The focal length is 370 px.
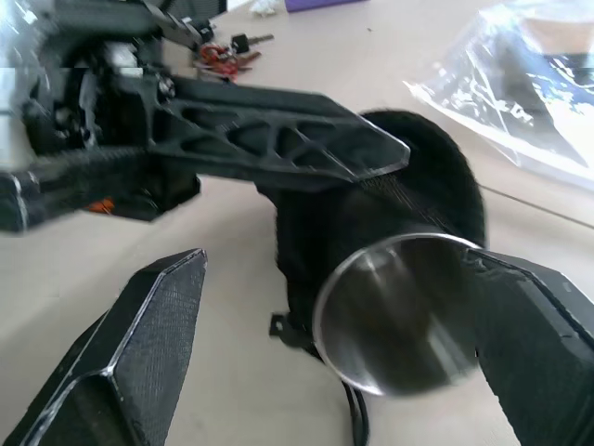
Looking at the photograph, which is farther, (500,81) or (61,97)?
(500,81)

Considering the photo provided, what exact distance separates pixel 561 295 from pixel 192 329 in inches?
3.05

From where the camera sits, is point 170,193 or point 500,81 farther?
point 500,81

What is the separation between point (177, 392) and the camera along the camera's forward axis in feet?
0.254

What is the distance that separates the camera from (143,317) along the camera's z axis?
6.4 centimetres

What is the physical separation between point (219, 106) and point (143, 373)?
7.4cm

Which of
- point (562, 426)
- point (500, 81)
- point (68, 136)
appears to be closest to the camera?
point (562, 426)

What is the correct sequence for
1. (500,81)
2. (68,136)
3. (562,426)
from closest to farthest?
(562,426) < (68,136) < (500,81)

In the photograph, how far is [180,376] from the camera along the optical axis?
3.11 inches

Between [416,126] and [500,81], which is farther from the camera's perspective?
[500,81]

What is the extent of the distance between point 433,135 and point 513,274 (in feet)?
0.207

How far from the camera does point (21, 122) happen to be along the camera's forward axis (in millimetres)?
89

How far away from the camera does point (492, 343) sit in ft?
0.266

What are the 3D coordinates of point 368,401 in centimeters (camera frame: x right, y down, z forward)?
(2.9, 7.0, 14.4)

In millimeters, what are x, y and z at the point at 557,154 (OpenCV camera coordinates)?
(143, -38, 198)

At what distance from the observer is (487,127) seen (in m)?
0.232

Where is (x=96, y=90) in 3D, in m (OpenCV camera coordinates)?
(-0.056, -0.038, 0.102)

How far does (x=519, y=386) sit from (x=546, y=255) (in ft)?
0.424

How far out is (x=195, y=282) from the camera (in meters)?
0.091

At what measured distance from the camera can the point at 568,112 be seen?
0.663ft

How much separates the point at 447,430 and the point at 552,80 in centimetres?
20.6

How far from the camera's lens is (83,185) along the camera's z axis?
0.086 meters
